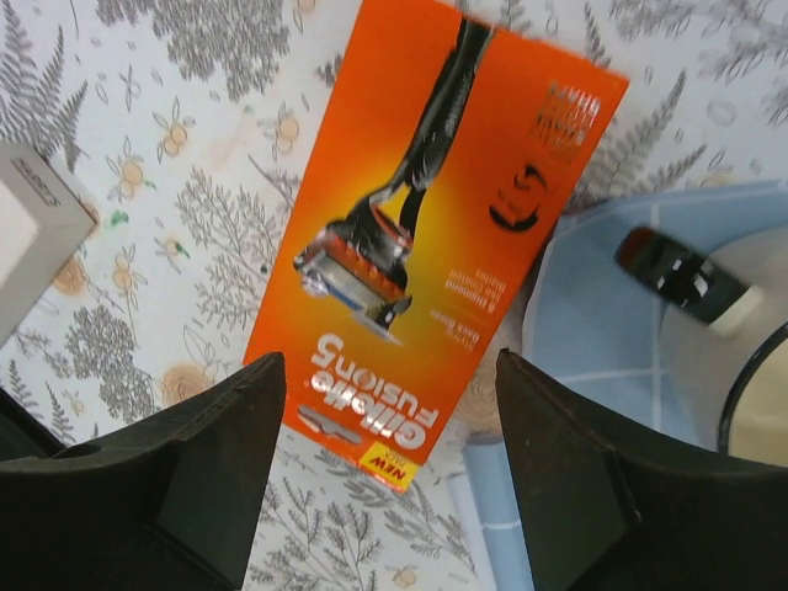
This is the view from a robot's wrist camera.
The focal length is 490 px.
> Hit the white box @ column 44, row 222 from its right side, as seen in the image: would it move toward the picture's middle?
No
> Does the white box @ column 44, row 222 come after or before the image centre in a right-to-left scan?
After
